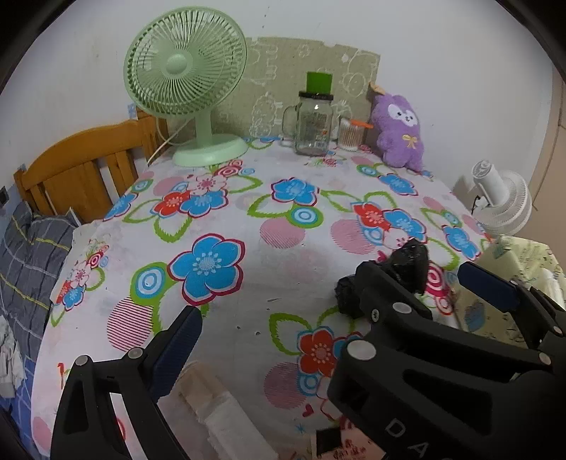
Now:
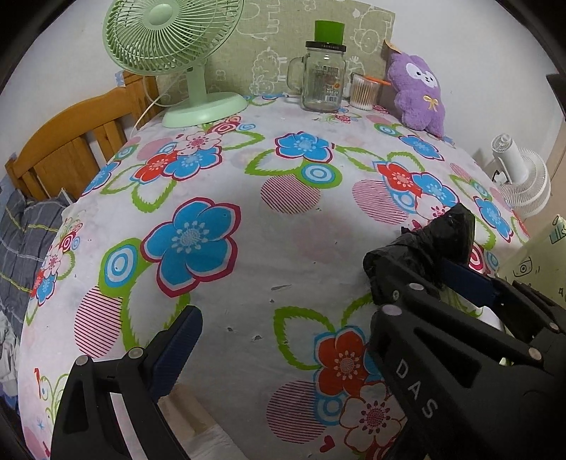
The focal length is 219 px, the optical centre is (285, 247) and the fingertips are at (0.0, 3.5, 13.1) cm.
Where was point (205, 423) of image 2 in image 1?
[219, 389]
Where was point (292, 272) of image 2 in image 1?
[282, 289]
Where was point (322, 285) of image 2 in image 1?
[303, 298]
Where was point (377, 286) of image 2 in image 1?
[343, 299]
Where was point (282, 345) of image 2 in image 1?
[274, 338]
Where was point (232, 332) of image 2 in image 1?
[239, 329]
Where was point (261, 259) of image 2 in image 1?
[261, 280]
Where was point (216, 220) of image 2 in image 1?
[226, 251]
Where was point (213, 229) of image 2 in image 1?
[224, 258]
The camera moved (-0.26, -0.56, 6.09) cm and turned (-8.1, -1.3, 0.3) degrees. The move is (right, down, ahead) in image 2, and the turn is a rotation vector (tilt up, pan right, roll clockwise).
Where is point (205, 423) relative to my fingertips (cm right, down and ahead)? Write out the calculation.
Same point in image 1: (219, 389)
Lens distortion: too large to triangulate
Depth by eye ≈ 7.5 cm
Right of the camera ≈ -3.9 cm
Down from the camera ≈ 8.5 cm
Offset = (right, down, depth) - fingertips = (-3.9, 8.5, 7.5) - (0.0, 3.5, 13.1) = (-3.9, 5.0, -5.6) cm
Is that point where the fingertips would close? no
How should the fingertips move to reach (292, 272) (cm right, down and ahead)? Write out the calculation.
Same point in image 1: (282, 289)
Lens distortion: small
With the camera's turn undone = (282, 289) rotated by (8.1, 1.3, -0.3) degrees = (287, 258)
Disparity in y = 258 - 272 = -14 px
Pixels from centre = 258 - 247 = 11 px
Depth = (focal length × move down - pixels from centre × move ahead) / disparity = (219 × (-0.56) - 11 × 6.09) / (-14) = (-122.64 - 66.99) / (-14) = -189.63 / (-14) = 13.5 cm
Right of the camera = (x - centre x) × depth / focal length = (292 - 285) × 13.5 / 219 = 0.4 cm
Down from the camera = (y - centre y) × depth / focal length = (272 - 247) × 13.5 / 219 = 1.5 cm
Offset = (right, down, depth) - fingertips = (0.4, 1.5, 13.5) - (0.0, 3.5, 13.1) = (0.4, -2.0, 0.4) cm
Is that point where the fingertips would close? maybe
